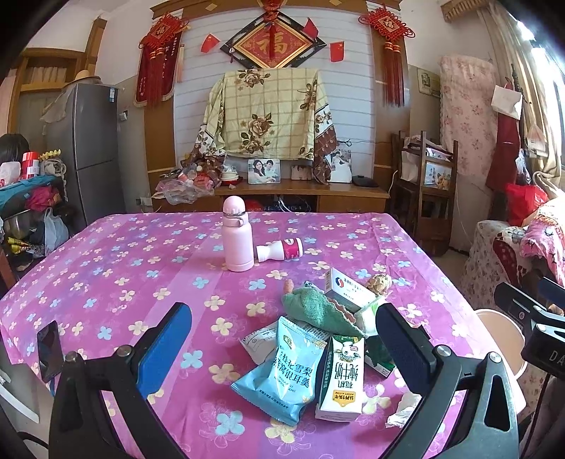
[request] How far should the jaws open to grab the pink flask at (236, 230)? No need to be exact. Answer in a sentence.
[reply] To grasp the pink flask at (236, 230), the gripper must open about 7 centimetres.
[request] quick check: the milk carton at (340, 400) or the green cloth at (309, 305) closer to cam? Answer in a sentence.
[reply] Comparing how far the milk carton at (340, 400) and the green cloth at (309, 305) are from the camera, the nearer is the milk carton.
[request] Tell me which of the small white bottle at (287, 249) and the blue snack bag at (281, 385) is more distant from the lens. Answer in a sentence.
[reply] Measured from the camera, the farther of the small white bottle at (287, 249) and the blue snack bag at (281, 385) is the small white bottle.
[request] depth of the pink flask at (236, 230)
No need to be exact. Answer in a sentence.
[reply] Relative to the camera, the pink flask at (236, 230) sits at a depth of 45 centimetres.
